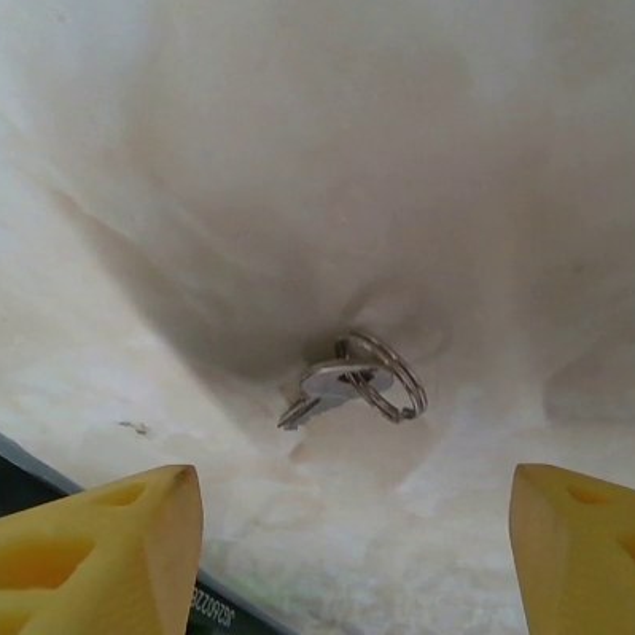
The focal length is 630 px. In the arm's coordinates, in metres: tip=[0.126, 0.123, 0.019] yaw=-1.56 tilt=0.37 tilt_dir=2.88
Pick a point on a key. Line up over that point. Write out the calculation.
Key: at (325, 389)
Going straight down, the gripper lands at: (365, 407)
Error right in the image: about -0.006 m
Error up in the image: about 0.007 m
Image right, in the arm's axes = (cos(yaw), sin(yaw)) = (cos(-1.56), sin(-1.56)) = (0.011, -1.000)
Image up, in the arm's axes = (-sin(yaw), cos(yaw)) = (1.000, 0.011)
Move = error right * image right + error up * image up = -0.006 * (0.011, -1.000) + 0.007 * (1.000, 0.011) = (0.007, 0.006) m
Target = tip + move = (0.126, 0.123) + (0.007, 0.006) = (0.133, 0.129) m
Distance to move = sqrt(0.007^2 + 0.006^2) = 0.009 m
Lined up to begin with (within 0.02 m)? 0.009 < 0.02, so yes
